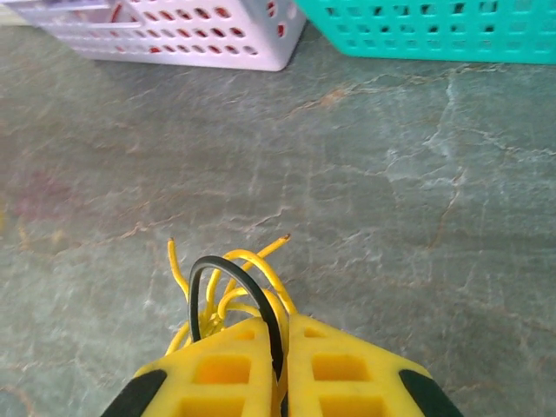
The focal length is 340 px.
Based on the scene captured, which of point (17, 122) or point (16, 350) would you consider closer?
point (16, 350)

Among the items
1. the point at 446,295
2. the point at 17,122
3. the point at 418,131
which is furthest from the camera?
the point at 17,122

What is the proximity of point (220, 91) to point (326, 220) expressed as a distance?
12.8 centimetres

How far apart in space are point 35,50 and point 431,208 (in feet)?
1.54

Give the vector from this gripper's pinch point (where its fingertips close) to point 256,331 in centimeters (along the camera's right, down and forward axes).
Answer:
(-0.6, -0.5, -1.3)

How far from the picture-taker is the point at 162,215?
222mm

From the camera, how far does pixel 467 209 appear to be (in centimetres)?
14.8

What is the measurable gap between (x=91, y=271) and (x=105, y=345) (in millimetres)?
53

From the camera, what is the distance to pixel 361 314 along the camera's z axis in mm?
151

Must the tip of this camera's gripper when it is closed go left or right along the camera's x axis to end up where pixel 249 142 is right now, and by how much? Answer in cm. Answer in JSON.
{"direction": "left", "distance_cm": 2.0}

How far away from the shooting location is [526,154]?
5.74 inches

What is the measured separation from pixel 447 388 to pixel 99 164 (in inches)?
10.70

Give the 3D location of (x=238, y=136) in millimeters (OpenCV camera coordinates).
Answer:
(-28, -44, 218)

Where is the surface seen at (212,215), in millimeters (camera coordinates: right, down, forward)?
(-42, 6, 205)

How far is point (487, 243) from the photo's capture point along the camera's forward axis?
140 millimetres

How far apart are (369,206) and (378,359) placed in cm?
10.7

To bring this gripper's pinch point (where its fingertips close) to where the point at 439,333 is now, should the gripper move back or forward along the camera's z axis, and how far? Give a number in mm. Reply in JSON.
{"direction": "forward", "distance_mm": 44}

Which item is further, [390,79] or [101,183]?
[101,183]

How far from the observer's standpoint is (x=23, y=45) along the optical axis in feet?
1.36

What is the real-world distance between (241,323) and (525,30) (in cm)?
15.2

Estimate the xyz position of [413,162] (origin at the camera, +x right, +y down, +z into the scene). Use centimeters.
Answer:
(6.5, -2.1, 16.5)

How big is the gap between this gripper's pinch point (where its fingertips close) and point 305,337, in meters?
0.02

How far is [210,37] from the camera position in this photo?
20.6cm

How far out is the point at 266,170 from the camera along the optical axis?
200mm

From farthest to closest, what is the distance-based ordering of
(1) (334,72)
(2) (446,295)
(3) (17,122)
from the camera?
(3) (17,122) → (1) (334,72) → (2) (446,295)

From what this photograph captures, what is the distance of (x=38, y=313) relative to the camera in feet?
0.78
